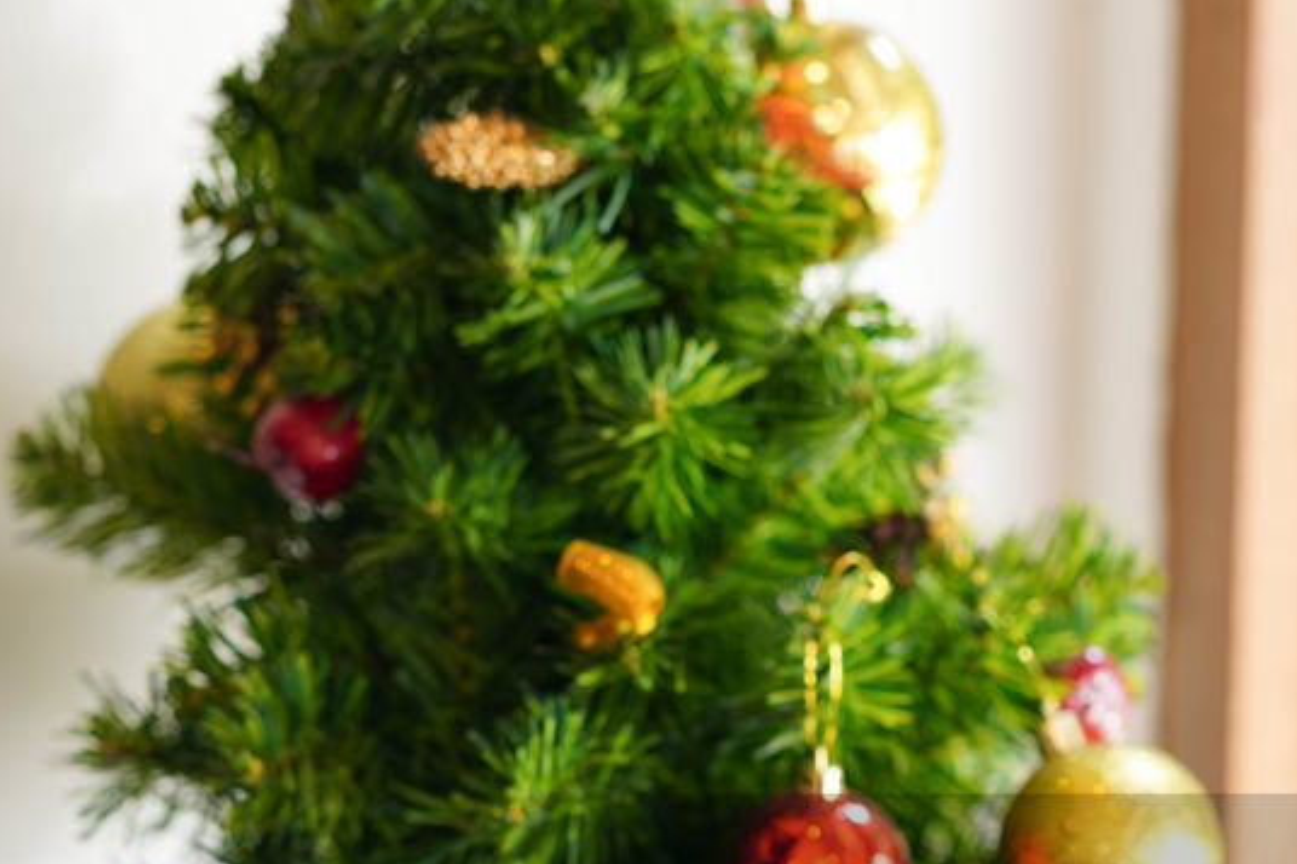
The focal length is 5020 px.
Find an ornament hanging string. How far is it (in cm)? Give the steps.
Pixel: (833, 661)
Opposite edges: (814, 787), (852, 555)
Size in the image = sqrt((852 - 814)**2 + (787 - 555)**2) = 235 px
Physical size ~ 5.7 cm
Distance from the camera = focal length * physical size / size in the image = 5020 * 5.7 / 235 = 121.8 cm
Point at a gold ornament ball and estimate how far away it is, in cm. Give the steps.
Pixel: (860, 124)
Opposite edges: (816, 30), (911, 219)
Size in the image = sqrt((911 - 816)**2 + (219 - 30)**2) = 212 px
Physical size ~ 5.4 cm
Distance from the camera = focal length * physical size / size in the image = 5020 * 5.4 / 212 = 127.9 cm
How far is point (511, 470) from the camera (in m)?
1.22
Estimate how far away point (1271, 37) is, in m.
1.73
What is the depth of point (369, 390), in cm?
123.3
